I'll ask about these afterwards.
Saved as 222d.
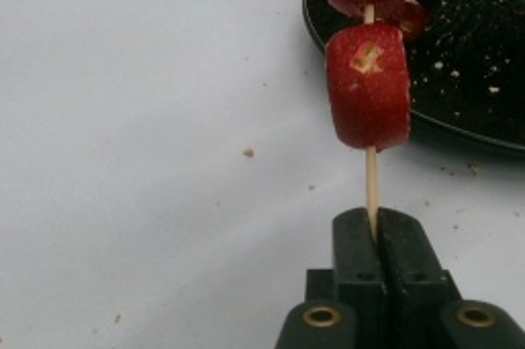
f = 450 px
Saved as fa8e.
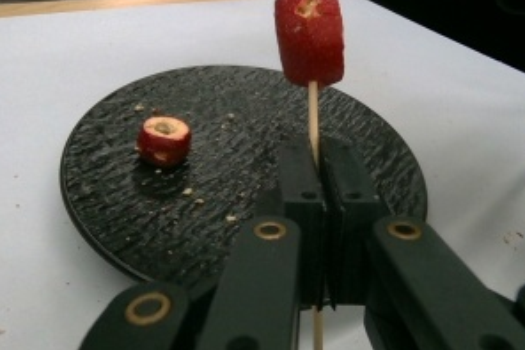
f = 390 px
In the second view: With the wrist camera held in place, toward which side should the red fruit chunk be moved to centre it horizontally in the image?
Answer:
Right
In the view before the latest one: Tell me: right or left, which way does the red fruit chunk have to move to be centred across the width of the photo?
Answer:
Left
